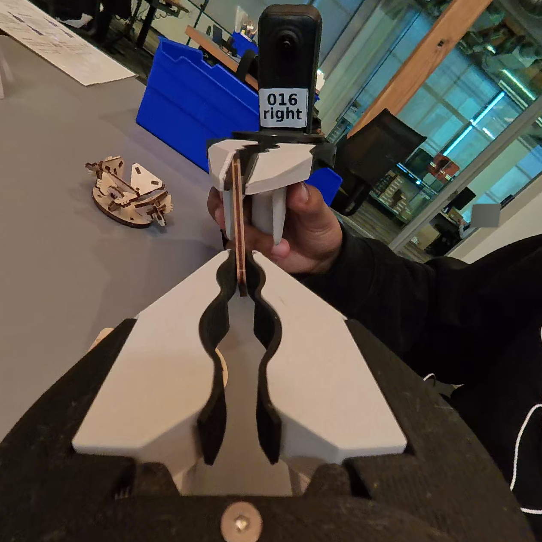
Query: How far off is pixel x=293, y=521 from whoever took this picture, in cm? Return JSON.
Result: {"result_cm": 4.9}
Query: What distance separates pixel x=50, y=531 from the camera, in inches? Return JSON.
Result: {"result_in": 1.9}
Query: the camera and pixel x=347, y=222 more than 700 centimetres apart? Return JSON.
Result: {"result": false}
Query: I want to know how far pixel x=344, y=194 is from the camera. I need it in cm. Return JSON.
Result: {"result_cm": 227.5}
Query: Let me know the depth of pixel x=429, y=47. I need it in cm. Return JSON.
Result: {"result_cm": 251.4}
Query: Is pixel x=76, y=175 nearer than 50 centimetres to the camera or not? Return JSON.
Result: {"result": true}
